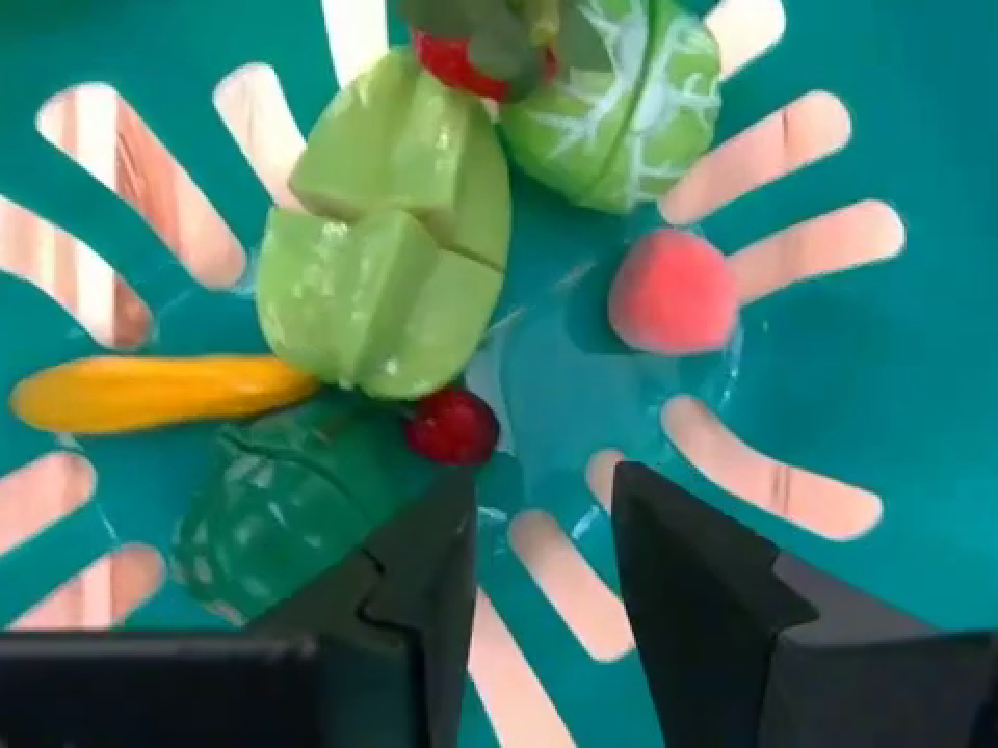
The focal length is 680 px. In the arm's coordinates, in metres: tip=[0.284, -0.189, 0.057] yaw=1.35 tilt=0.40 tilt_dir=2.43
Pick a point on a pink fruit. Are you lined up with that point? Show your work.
Pink fruit: at (672, 304)
Going straight down, the gripper lands at: (483, 454)
Error right in the picture: about 0.041 m
Error up in the picture: about 0.037 m
Picture right, in the arm's axes = (cos(yaw), sin(yaw)) = (cos(1.35), sin(1.35)) = (0.219, 0.976)
Picture up, in the arm's axes = (-sin(yaw), cos(yaw)) = (-0.976, 0.219)
Move = error right * picture right + error up * picture up = 0.041 * (0.219, 0.976) + 0.037 * (-0.976, 0.219) = (-0.027, 0.048) m
Target = tip + move = (0.284, -0.189) + (-0.027, 0.048) = (0.257, -0.141) m
Distance to move = sqrt((-0.027)^2 + 0.048^2) = 0.055 m
Lined up (within 0.02 m)? 0.055 >= 0.02, so no
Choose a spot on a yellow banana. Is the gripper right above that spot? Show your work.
Yellow banana: at (104, 393)
Going straight down, the gripper lands at: (483, 454)
Error right in the picture: about -0.088 m
Error up in the picture: about 0.017 m
Picture right, in the arm's axes = (cos(yaw), sin(yaw)) = (cos(1.35), sin(1.35)) = (0.219, 0.976)
Picture up, in the arm's axes = (-sin(yaw), cos(yaw)) = (-0.976, 0.219)
Move = error right * picture right + error up * picture up = -0.088 * (0.219, 0.976) + 0.017 * (-0.976, 0.219) = (-0.036, -0.082) m
Target = tip + move = (0.284, -0.189) + (-0.036, -0.082) = (0.248, -0.271) m
Distance to move = sqrt((-0.036)^2 + (-0.082)^2) = 0.090 m
Lined up (within 0.02 m)? 0.090 >= 0.02, so no
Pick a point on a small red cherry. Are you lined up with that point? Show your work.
Small red cherry: at (452, 435)
Going straight down, the gripper lands at: (483, 454)
Error right in the picture: about -0.011 m
Error up in the picture: about 0.007 m
Picture right, in the arm's axes = (cos(yaw), sin(yaw)) = (cos(1.35), sin(1.35)) = (0.219, 0.976)
Picture up, in the arm's axes = (-sin(yaw), cos(yaw)) = (-0.976, 0.219)
Move = error right * picture right + error up * picture up = -0.011 * (0.219, 0.976) + 0.007 * (-0.976, 0.219) = (-0.009, -0.009) m
Target = tip + move = (0.284, -0.189) + (-0.009, -0.009) = (0.275, -0.198) m
Distance to move = sqrt((-0.009)^2 + (-0.009)^2) = 0.013 m
Lined up (within 0.02 m)? 0.013 < 0.02, so yes
